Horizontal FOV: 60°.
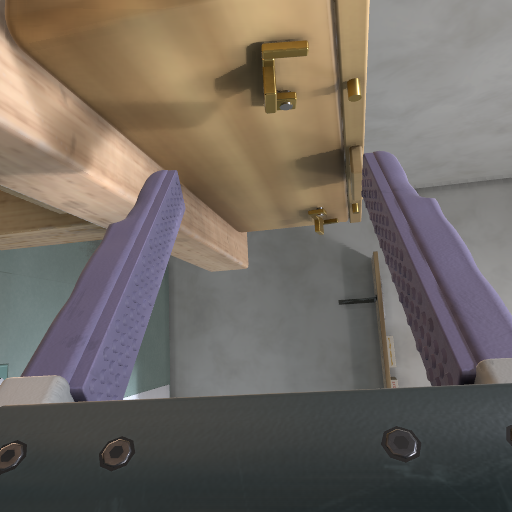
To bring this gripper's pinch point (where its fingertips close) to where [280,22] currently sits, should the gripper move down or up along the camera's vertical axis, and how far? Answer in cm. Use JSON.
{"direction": "up", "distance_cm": 5.7}

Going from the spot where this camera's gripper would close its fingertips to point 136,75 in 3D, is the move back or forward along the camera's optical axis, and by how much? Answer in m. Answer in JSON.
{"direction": "forward", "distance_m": 0.022}

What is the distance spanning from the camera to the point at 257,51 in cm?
17.6

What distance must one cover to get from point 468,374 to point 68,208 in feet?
0.787

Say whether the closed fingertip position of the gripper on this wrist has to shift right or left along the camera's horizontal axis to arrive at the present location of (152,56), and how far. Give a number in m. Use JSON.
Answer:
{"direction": "left", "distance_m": 0.047}

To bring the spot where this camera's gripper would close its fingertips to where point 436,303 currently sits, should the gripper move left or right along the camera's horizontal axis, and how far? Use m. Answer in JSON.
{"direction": "right", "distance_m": 0.032}

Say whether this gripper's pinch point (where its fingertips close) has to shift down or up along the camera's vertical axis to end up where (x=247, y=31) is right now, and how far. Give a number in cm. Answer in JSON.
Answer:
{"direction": "up", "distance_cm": 5.6}

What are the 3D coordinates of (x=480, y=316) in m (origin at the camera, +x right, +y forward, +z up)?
(0.043, 0.085, -0.012)

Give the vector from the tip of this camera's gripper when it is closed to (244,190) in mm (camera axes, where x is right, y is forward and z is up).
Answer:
(-14, 176, 23)

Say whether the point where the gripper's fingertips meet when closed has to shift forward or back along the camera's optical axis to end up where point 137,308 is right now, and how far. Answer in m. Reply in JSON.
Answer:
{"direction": "back", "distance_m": 0.054}

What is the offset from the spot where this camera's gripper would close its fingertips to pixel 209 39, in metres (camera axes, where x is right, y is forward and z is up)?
(-0.023, 0.002, 0.054)

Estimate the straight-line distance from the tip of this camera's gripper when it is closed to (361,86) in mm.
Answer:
78

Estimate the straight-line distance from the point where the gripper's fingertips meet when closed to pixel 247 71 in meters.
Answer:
0.057

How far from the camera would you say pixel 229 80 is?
195mm

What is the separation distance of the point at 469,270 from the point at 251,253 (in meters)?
2.283

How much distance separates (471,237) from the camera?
7.044 feet

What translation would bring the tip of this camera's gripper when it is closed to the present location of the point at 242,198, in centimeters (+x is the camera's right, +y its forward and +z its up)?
(-1.6, 19.5, 1.9)

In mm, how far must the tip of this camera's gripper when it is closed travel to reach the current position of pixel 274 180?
160

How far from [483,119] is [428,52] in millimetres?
520

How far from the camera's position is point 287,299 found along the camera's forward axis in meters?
2.295
